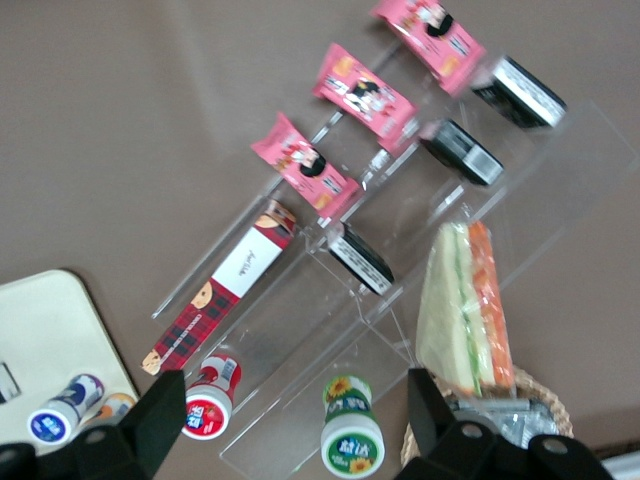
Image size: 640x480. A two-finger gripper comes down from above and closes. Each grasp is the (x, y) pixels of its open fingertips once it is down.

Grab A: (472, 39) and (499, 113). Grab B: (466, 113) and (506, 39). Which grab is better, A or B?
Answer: B

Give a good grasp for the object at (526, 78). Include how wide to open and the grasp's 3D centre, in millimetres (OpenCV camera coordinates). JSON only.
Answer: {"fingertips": [[488, 129], [538, 64]], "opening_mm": 74, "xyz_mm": [184, -139, 372]}

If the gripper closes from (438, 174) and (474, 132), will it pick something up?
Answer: Yes

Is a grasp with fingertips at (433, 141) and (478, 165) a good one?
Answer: No

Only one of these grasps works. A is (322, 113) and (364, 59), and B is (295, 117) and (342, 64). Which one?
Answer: A

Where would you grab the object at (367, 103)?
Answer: [[344, 124], [380, 73]]

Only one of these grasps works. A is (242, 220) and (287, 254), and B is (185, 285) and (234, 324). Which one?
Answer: B

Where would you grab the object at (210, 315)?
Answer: [[198, 276], [241, 309]]

